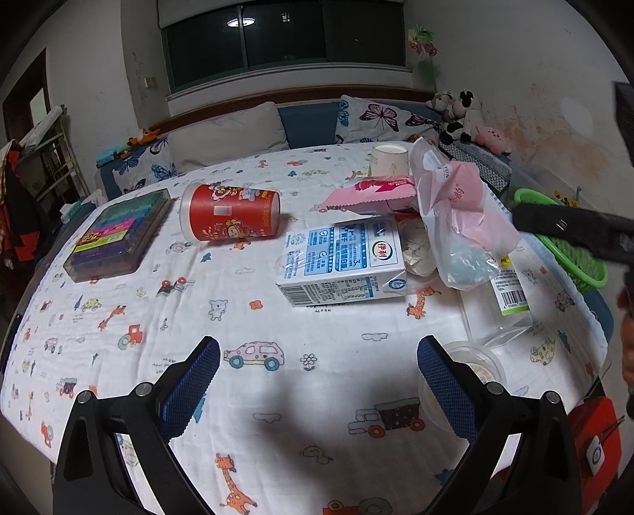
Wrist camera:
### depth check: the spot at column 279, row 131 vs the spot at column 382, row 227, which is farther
the spot at column 279, row 131

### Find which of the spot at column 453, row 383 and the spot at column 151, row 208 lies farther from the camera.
the spot at column 151, row 208

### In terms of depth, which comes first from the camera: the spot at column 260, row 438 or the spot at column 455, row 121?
the spot at column 260, row 438

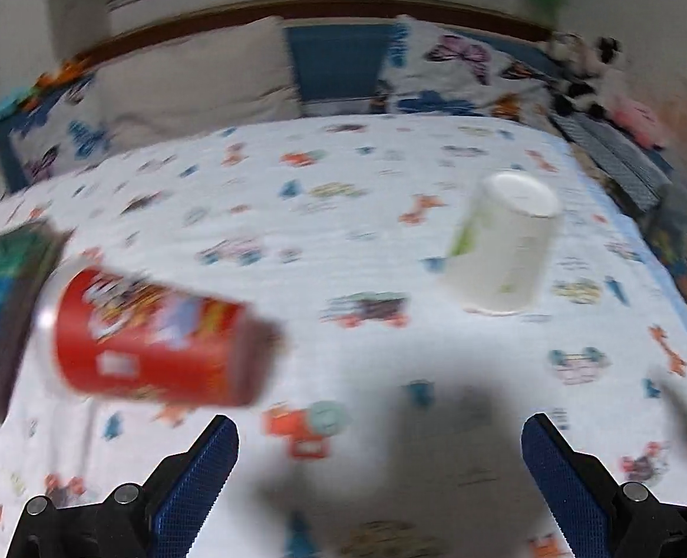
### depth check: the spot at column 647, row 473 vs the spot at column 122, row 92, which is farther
the spot at column 122, row 92

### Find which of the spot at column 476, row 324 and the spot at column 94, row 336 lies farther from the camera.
the spot at column 476, row 324

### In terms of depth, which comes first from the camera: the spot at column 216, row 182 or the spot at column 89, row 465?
the spot at column 89, row 465

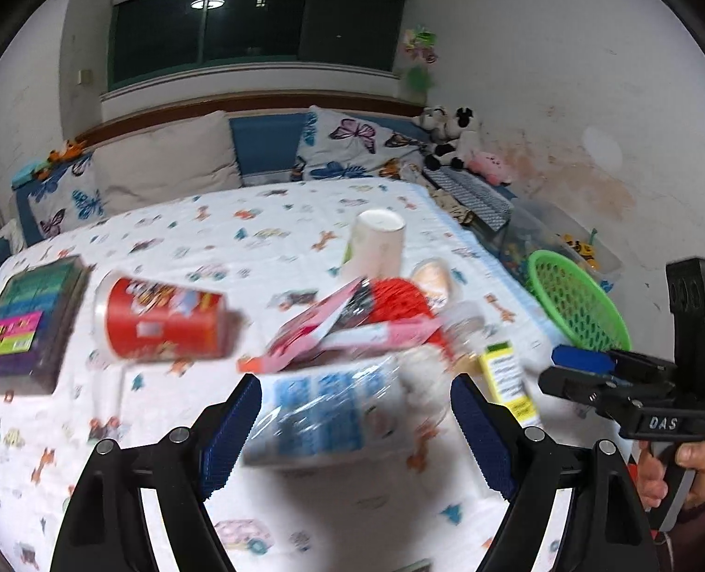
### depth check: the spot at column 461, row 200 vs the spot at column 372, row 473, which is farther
the spot at column 461, row 200

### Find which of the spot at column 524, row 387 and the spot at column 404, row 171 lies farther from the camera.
the spot at column 404, row 171

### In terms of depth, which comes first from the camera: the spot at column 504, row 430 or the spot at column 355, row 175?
the spot at column 504, row 430

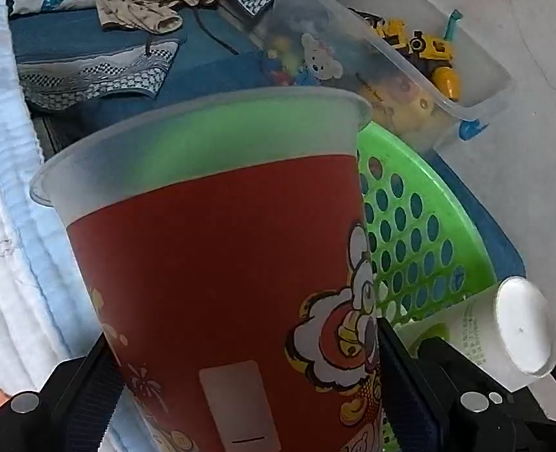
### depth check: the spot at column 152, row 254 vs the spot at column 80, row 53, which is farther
the spot at column 80, row 53

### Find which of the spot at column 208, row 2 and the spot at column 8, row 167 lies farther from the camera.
the spot at column 208, row 2

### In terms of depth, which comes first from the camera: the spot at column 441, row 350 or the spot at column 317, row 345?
the spot at column 317, row 345

